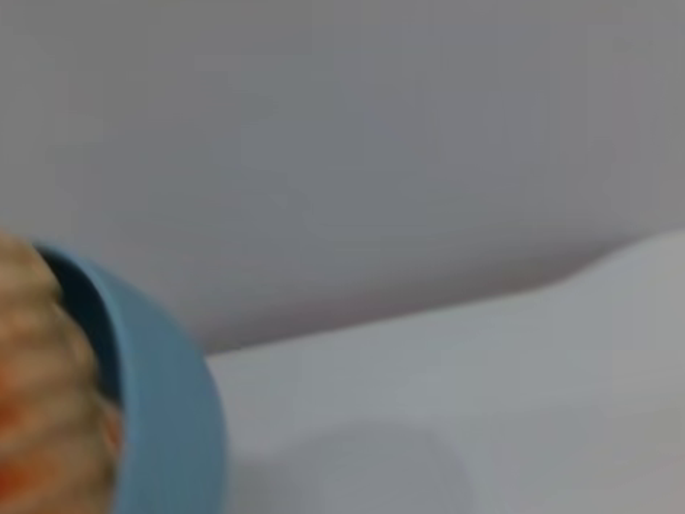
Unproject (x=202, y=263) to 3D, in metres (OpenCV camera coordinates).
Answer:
(-0.085, 0.004, 0.533)

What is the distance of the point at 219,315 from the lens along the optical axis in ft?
1.826

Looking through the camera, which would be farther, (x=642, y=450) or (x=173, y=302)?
(x=173, y=302)

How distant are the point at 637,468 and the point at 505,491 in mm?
50

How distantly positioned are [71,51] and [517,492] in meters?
0.313

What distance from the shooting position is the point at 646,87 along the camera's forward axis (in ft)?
1.276

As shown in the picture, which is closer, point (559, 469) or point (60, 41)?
point (559, 469)

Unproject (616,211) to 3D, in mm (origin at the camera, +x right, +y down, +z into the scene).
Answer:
(135, -23, 434)

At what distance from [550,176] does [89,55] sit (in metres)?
0.246

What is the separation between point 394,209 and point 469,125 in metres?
0.068

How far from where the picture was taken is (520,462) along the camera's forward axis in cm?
34.8

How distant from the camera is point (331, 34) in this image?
409 mm

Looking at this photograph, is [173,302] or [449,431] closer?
[449,431]

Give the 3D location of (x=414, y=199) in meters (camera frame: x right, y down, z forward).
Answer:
(0.038, -0.030, 0.459)

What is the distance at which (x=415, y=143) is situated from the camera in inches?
17.15

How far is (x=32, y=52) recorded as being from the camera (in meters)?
0.469

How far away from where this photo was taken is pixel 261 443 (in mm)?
439

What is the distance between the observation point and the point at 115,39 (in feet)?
1.481

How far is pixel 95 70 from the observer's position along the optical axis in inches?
18.35

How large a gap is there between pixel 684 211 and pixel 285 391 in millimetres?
220

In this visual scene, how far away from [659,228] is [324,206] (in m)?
0.172
